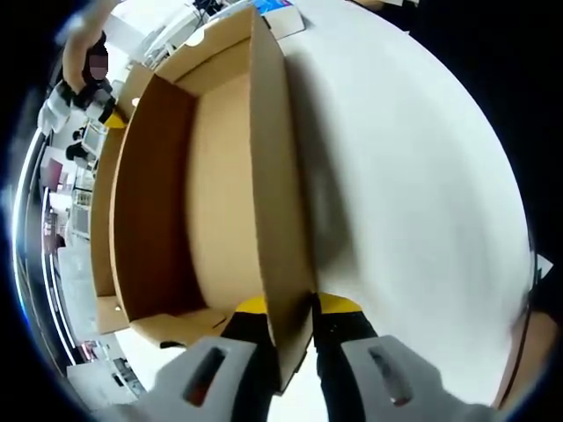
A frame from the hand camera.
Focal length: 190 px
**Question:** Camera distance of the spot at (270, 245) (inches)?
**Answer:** Roughly 3.0 inches from the viewpoint.

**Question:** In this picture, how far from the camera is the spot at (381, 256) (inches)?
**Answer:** Around 4.9 inches.

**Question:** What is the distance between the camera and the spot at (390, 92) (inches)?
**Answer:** Somewhere near 5.2 inches.

